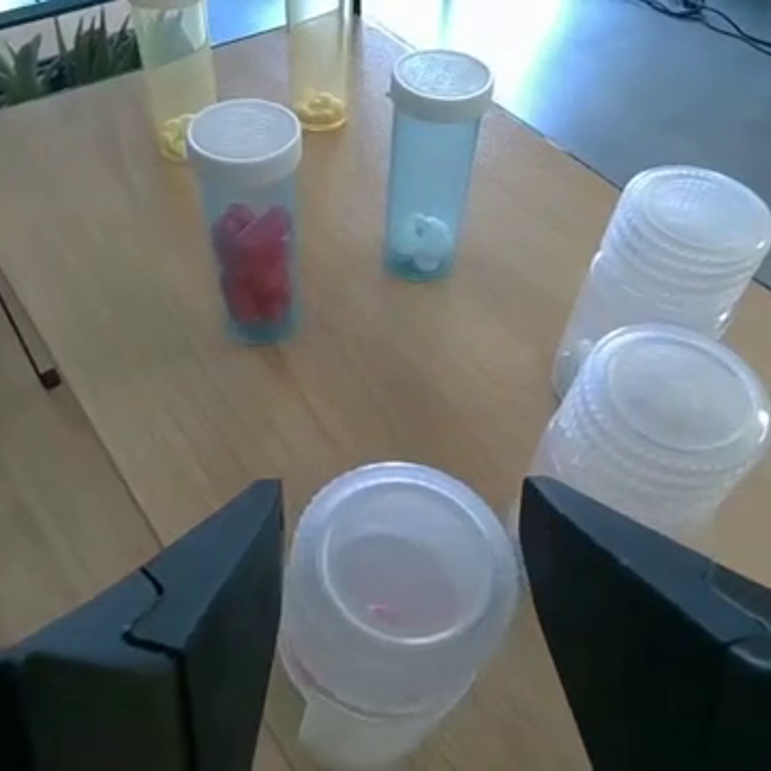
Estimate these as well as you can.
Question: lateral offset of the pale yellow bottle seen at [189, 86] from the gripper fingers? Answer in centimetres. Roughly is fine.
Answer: For the pale yellow bottle seen at [189, 86]: 6 cm to the left.

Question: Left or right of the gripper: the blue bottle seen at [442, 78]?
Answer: Confirmed: right.

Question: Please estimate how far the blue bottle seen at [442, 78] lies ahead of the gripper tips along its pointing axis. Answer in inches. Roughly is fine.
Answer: About 4 in, forward only.

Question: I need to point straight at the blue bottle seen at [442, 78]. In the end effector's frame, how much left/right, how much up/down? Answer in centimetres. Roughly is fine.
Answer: To center the blue bottle seen at [442, 78] on the tool axis, the gripper moves 1 cm to the right and 7 cm up.

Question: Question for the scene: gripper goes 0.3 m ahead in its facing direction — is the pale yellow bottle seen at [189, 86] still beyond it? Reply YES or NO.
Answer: NO

